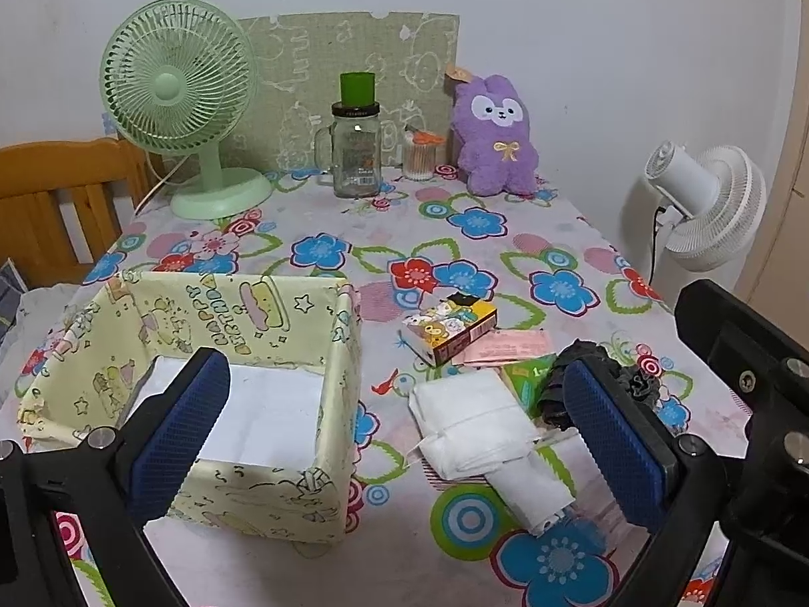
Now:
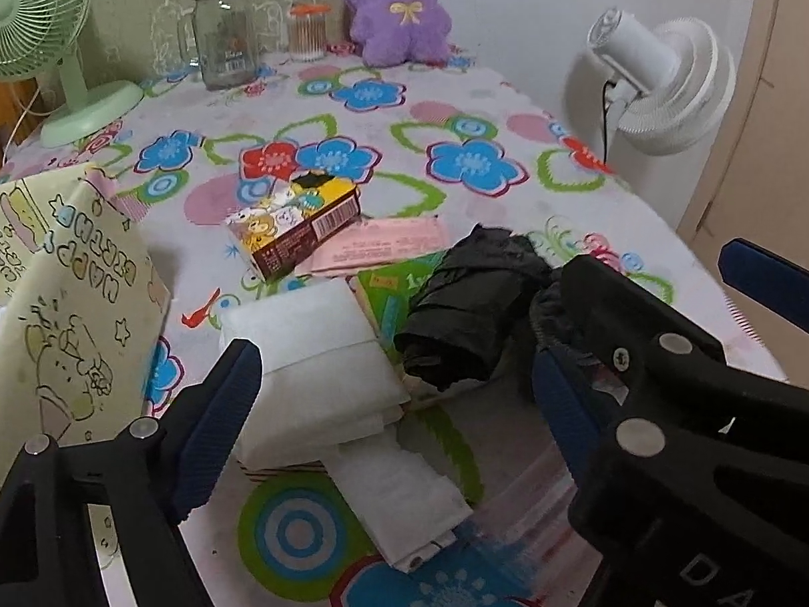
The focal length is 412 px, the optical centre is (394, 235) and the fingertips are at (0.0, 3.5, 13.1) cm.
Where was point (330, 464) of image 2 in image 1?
[492, 477]
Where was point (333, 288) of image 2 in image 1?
[490, 374]
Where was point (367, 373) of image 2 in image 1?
[517, 423]
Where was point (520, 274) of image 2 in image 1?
[605, 370]
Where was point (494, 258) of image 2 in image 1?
[589, 359]
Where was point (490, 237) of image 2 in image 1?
[585, 347]
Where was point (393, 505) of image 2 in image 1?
[533, 495]
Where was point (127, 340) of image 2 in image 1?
[353, 401]
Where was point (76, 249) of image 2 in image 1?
[350, 340]
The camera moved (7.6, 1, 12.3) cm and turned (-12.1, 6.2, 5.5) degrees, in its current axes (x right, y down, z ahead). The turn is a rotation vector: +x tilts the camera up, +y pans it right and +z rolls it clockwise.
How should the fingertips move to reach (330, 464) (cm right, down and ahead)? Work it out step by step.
In image 1: (492, 477)
Lens distortion: too large to triangulate
Depth by eye ≈ 14.2 cm
Right of the camera ≈ -2.5 cm
Down from the camera ≈ 9.0 cm
Offset = (right, down, depth) - fingertips = (-2.5, 9.0, 14.2) - (0.0, 3.5, 13.1) = (-2.5, 5.5, 1.1) cm
Between the fingers? no
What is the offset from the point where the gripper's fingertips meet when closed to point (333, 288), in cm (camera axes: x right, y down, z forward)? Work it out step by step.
In image 1: (490, 374)
Lens distortion: too large to triangulate
Depth by eye ≈ 20.0 cm
Right of the camera = (x - centre x) × depth / focal length = (333 - 394) × 20.0 / 412 = -3.0 cm
Down from the camera = (y - centre y) × depth / focal length = (288 - 235) × 20.0 / 412 = 2.6 cm
Offset = (right, down, depth) - fingertips = (-3.0, 2.6, 20.0) - (0.0, 3.5, 13.1) = (-3.0, -0.9, 6.9) cm
Between the fingers? no
